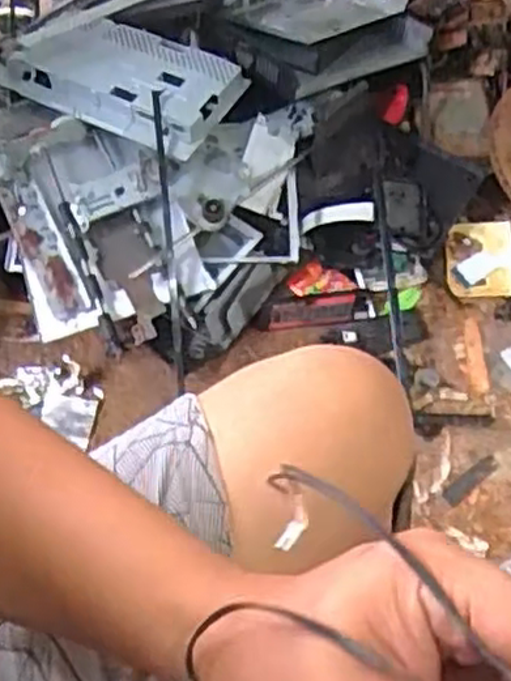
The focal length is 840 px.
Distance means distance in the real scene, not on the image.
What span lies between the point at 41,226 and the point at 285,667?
0.865 metres

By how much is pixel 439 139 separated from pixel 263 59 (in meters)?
0.277

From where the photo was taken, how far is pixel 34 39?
1.111m

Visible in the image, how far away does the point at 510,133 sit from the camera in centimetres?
113.9

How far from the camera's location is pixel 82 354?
1.070 m

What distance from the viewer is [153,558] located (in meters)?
0.302

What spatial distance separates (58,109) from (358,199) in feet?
1.366

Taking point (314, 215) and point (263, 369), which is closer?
point (263, 369)

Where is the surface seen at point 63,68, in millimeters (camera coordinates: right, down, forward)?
(-257, -363, 1072)

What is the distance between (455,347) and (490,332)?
51mm

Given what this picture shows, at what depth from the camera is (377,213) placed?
110.1 cm

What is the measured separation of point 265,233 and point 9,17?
0.791 meters

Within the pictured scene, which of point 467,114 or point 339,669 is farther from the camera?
point 467,114

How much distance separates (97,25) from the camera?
3.565 feet

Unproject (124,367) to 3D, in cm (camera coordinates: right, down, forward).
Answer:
(-16.4, 3.3, 105.7)

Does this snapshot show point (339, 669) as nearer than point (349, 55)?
Yes

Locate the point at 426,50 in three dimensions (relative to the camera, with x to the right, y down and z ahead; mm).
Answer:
(243, -409, 1157)

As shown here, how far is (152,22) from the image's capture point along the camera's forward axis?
1.140 meters

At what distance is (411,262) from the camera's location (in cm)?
112.7

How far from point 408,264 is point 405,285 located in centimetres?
2.8

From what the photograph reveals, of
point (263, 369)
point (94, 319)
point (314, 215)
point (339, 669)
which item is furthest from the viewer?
point (314, 215)

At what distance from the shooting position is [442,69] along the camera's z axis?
1.256 metres

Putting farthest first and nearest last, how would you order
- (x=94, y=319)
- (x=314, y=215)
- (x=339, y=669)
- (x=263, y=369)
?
1. (x=314, y=215)
2. (x=94, y=319)
3. (x=263, y=369)
4. (x=339, y=669)
